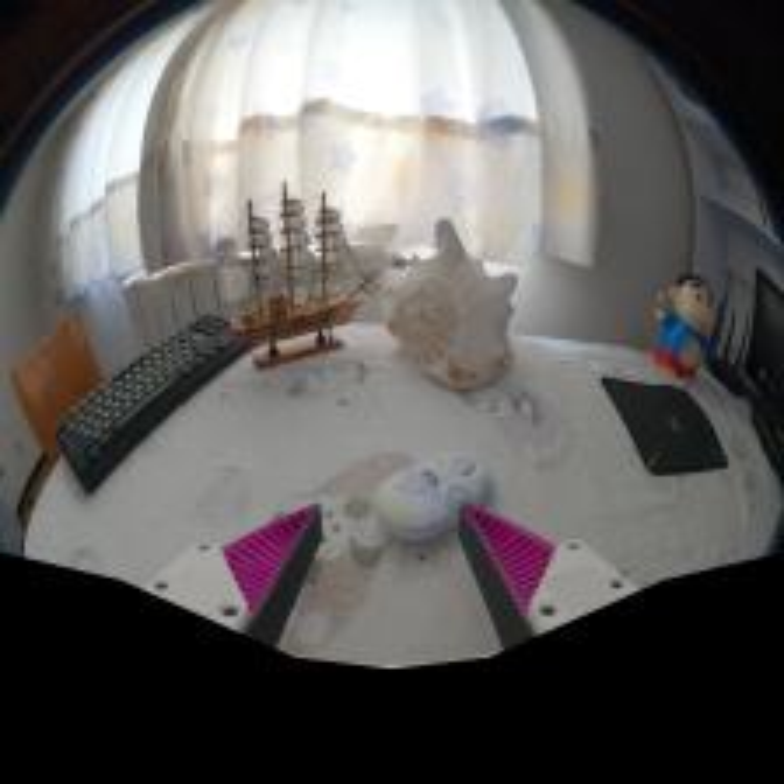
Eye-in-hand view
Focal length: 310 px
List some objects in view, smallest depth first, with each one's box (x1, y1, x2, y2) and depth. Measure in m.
white conch shell: [385, 220, 518, 388]; 0.353 m
wooden model sailing ship: [228, 182, 378, 371]; 0.372 m
white radiator: [122, 245, 388, 350]; 0.675 m

